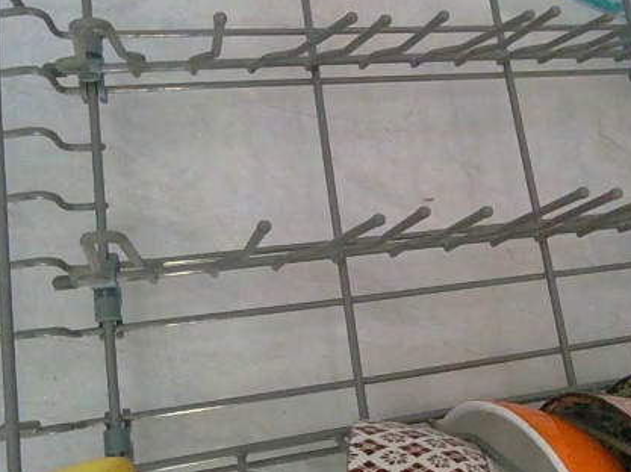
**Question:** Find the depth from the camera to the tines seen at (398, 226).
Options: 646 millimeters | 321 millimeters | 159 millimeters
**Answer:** 321 millimeters

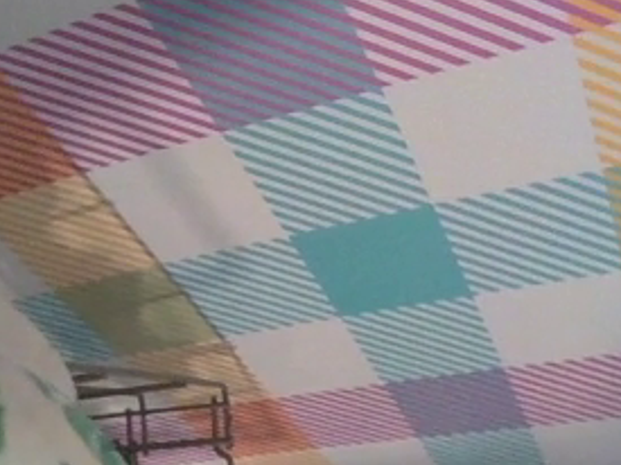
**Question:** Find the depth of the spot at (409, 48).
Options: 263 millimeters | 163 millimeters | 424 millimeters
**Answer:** 424 millimeters

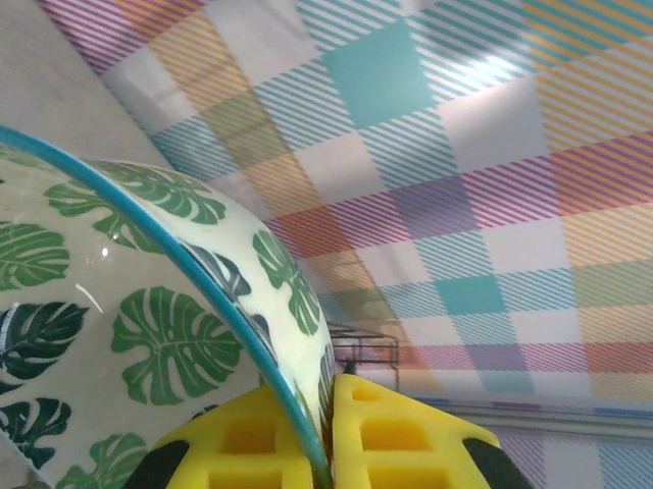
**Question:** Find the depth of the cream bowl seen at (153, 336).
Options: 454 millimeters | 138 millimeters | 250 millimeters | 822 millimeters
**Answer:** 138 millimeters

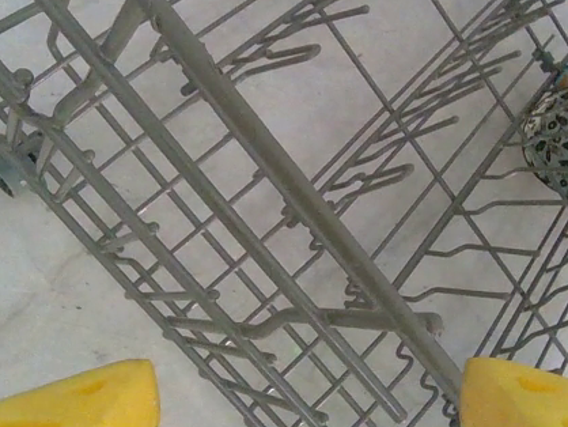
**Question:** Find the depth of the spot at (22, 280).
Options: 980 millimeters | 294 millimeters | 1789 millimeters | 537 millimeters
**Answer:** 294 millimeters

